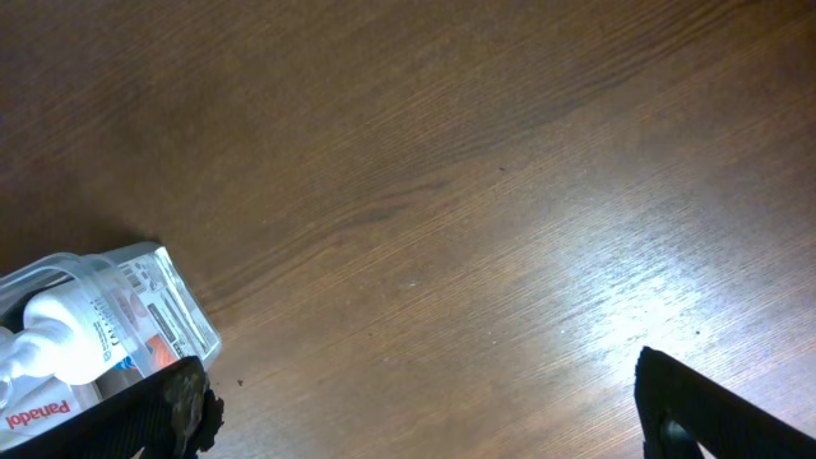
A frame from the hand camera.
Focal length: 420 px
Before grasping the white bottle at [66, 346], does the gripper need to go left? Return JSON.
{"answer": true}

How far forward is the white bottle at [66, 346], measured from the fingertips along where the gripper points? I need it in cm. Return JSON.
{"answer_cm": 12}

